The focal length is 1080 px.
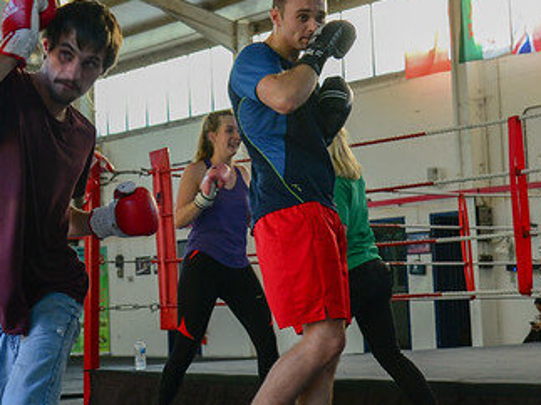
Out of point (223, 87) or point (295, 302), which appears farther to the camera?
point (223, 87)

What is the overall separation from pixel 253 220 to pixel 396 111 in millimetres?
10984

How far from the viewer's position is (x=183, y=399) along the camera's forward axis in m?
5.42

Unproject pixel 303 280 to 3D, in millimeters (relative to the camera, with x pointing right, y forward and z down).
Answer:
(94, 3150, 224)

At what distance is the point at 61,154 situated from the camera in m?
2.41

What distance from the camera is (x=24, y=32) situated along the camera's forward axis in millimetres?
2256

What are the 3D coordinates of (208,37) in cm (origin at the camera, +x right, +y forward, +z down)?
(-91, 1579, -243)

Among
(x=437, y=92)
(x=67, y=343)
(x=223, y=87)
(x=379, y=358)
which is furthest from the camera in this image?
(x=223, y=87)

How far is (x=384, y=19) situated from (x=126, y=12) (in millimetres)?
4490

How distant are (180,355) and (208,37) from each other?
1150 centimetres

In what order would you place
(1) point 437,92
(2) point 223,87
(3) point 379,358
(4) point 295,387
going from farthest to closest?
(2) point 223,87, (1) point 437,92, (3) point 379,358, (4) point 295,387

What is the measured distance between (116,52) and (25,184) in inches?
17.0

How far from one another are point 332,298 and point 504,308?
999 cm

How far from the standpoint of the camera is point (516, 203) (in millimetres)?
5813

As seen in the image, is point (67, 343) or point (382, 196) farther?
point (382, 196)

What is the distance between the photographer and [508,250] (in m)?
12.3

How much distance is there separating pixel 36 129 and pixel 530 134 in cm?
1100

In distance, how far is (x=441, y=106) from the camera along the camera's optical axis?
1363cm

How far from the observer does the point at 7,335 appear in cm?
238

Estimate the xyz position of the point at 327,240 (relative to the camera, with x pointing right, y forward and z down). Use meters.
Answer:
(0.16, 3.18, 0.11)

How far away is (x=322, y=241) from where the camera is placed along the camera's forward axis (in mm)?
3164

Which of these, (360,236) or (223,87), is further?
(223,87)

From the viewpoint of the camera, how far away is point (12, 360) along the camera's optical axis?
7.72ft
